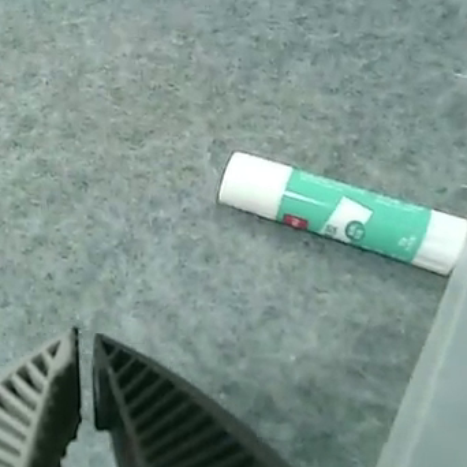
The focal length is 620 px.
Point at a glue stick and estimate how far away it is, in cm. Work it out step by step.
Position in the image: (425, 238)
Edge pixels: (225, 174), (460, 249)
Apparent span = √((460 - 225)² + (249 - 174)²) = 247 px
True span ≈ 8.1 cm
Distance = focal length · true span / apparent span = 620 · 8.1 / 247 = 20.3 cm
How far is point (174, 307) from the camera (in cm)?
20.9
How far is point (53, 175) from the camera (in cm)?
23.7
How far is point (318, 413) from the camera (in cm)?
19.1
